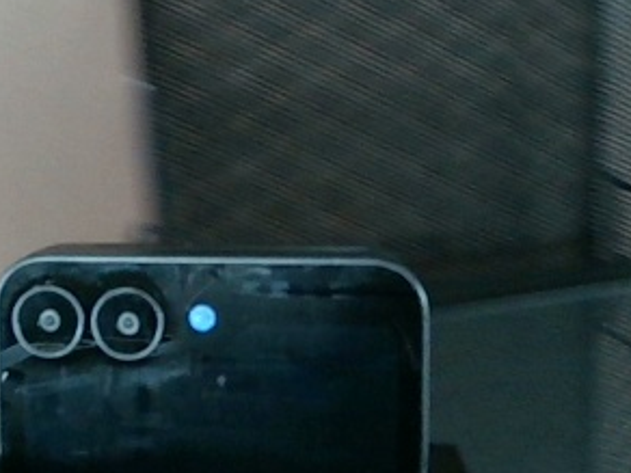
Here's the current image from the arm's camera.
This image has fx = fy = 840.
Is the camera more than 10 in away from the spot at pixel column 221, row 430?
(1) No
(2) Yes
1
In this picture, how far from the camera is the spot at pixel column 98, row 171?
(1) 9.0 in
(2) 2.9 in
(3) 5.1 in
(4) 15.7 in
4
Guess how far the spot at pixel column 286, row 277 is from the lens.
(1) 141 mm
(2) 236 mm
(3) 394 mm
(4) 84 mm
1
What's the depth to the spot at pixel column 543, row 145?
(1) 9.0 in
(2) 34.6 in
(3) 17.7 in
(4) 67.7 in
3
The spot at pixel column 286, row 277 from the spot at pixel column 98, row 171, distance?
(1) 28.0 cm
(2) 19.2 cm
1
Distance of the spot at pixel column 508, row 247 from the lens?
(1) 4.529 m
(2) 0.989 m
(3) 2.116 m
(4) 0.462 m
4
